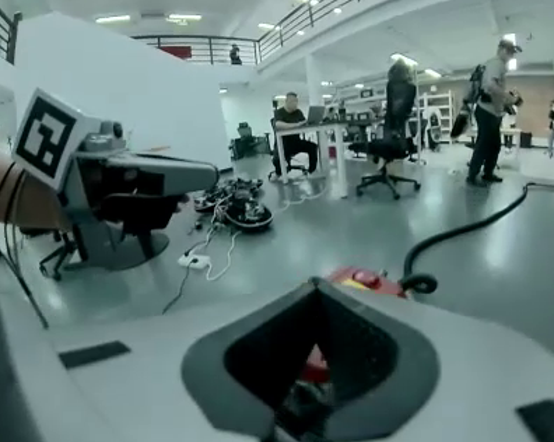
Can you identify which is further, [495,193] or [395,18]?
[395,18]

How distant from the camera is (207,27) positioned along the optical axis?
6789 mm

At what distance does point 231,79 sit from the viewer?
17.472ft

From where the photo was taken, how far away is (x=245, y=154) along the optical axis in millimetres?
6852

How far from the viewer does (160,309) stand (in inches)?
40.98

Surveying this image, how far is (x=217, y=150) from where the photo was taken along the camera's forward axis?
4.441 meters

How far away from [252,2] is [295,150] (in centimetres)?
693.2

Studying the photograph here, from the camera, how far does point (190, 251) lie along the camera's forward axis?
1.554 m

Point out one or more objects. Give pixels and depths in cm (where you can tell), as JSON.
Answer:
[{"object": "vacuum", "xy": [368, 280]}, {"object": "black hose", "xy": [480, 223], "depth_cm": 105.0}]

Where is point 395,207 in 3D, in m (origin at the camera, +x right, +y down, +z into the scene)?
(0.984, -0.085, 1.595)

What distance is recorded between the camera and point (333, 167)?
3.528 metres

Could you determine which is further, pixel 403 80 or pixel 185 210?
pixel 185 210

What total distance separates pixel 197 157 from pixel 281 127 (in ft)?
7.663

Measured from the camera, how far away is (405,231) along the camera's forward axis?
124.4 centimetres

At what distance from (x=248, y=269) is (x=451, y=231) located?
127.1cm

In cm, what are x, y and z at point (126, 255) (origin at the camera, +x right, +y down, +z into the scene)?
(-121.9, 31.2, 161.0)

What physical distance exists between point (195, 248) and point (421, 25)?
464.4 centimetres

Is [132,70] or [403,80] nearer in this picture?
[403,80]
